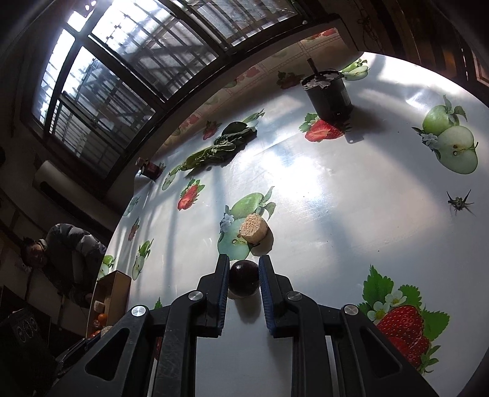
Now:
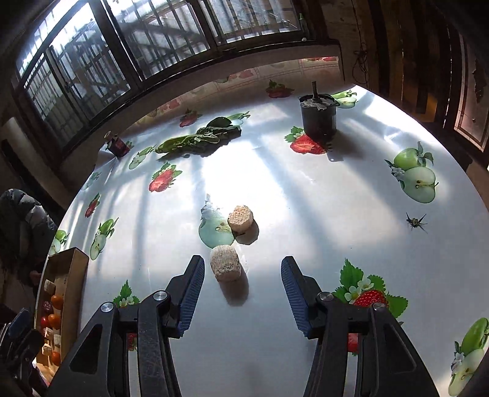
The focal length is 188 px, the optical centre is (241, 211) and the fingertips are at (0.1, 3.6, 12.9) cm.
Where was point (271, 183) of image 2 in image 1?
[287, 183]
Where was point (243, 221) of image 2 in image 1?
[254, 231]
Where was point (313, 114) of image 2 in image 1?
[320, 94]
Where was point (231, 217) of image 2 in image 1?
[243, 228]
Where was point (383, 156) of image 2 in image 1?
[409, 123]
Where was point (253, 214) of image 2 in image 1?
[265, 221]
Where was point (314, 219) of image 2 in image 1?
[333, 217]
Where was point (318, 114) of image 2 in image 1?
[325, 92]
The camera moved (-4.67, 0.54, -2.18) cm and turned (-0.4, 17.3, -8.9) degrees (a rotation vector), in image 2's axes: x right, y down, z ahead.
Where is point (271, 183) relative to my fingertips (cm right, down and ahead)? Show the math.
In image 1: (287, 183)
Lens distortion: small
Without the rotation = (287, 183) rotated by (0.4, -17.3, 8.9) degrees = (233, 185)
Parallax in x = 233 - 271 = -38 px
Pixels from centre = 233 - 241 = -8 px
Depth = (focal length * move right - pixels from centre * move ahead) / parallax = (188 * (-4.67) - (-8) * (-2.18)) / (-38) = (-877.96 - 17.44) / (-38) = -895.4 / (-38) = 23.6 cm
Right of the camera = (x - centre x) * depth / focal length = (271 - 241) * 23.6 / 188 = 3.8 cm
Down from the camera = (y - centre y) * depth / focal length = (183 - 211) * 23.6 / 188 = -3.5 cm
Offset = (right, down, depth) - fingertips = (3.8, -3.5, 23.6) - (0.1, 3.6, 12.9) = (3.7, -7.1, 10.7) cm
Is that point where the fingertips would close? no
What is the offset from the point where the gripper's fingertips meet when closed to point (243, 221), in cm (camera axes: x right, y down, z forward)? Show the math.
In image 1: (254, 231)
Lens distortion: small
Without the rotation = (254, 231) rotated by (0.4, -17.3, 8.9) degrees = (193, 228)
Parallax in x = 193 - 243 = -50 px
Pixels from centre = 193 - 241 = -48 px
Depth = (focal length * move right - pixels from centre * move ahead) / parallax = (188 * (-4.67) - (-48) * (-2.18)) / (-50) = (-877.96 - 104.64) / (-50) = -982.6 / (-50) = 19.7 cm
Right of the camera = (x - centre x) * depth / focal length = (243 - 241) * 19.7 / 188 = 0.2 cm
Down from the camera = (y - centre y) * depth / focal length = (221 - 211) * 19.7 / 188 = 1.0 cm
Offset = (right, down, depth) - fingertips = (0.2, 1.0, 19.7) - (0.1, 3.6, 12.9) = (0.1, -2.6, 6.8) cm
Is that point where the fingertips would close? no
